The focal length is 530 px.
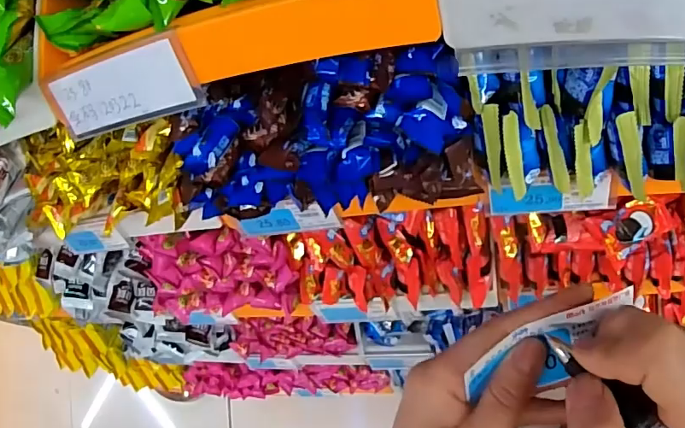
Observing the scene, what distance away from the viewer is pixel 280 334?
2.474 ft

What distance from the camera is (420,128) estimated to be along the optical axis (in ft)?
1.049

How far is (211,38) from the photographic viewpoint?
220mm

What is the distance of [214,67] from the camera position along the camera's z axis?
23.2 centimetres

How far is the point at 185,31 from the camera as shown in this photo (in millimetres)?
218

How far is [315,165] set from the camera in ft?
1.177

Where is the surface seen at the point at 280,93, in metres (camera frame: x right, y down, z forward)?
(-0.046, -0.082, 0.360)

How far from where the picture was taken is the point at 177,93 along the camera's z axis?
0.800 feet

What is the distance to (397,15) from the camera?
0.649 ft

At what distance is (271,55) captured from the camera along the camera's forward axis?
0.726 ft
